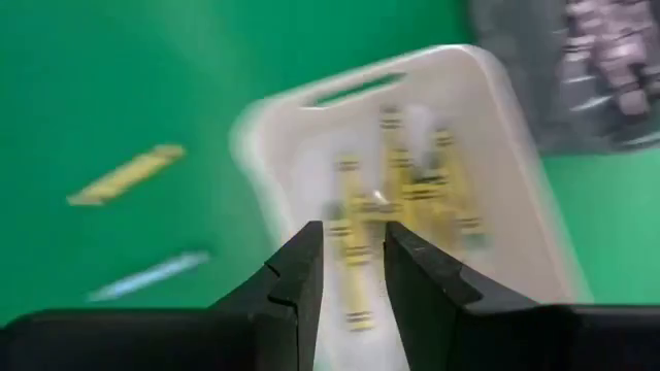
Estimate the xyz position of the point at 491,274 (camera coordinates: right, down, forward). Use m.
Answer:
(0.116, 0.065, 0.235)

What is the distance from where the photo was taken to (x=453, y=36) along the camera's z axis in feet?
0.838

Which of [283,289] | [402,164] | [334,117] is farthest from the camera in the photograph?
[402,164]

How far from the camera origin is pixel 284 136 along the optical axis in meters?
0.219

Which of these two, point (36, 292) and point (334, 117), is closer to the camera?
point (334, 117)

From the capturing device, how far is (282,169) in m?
0.244

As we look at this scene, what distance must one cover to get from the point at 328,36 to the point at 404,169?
11.7 centimetres

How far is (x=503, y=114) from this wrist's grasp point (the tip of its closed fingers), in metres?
0.115

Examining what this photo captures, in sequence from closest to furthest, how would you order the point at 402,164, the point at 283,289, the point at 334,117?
the point at 283,289 < the point at 334,117 < the point at 402,164

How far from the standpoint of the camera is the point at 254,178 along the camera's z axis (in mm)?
248

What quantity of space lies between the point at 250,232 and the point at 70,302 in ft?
0.463

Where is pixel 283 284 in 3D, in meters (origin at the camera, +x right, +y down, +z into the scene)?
(-0.009, 0.020, 0.066)

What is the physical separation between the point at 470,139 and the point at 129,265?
0.833 feet

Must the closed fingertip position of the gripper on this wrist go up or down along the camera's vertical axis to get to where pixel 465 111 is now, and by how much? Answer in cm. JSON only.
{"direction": "up", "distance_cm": 6.3}

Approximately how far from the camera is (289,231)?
0.243m

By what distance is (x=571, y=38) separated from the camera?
0.794ft

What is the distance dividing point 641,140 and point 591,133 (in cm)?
2.7

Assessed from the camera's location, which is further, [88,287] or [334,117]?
[88,287]

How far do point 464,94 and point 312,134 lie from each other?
10.2cm

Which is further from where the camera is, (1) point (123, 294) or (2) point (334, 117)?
(1) point (123, 294)

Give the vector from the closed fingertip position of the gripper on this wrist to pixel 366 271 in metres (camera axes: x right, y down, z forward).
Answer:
(0.018, 0.045, 0.130)

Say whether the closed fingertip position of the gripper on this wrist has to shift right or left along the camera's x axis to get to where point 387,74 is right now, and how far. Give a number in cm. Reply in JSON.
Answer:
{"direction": "right", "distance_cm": 2.1}

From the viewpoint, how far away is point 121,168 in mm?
249

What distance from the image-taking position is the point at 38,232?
0.246m

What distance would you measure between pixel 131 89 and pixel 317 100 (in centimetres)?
16.2

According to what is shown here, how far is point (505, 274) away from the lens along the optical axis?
0.219 meters

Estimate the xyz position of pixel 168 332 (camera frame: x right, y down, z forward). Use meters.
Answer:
(-0.016, 0.015, 0.033)
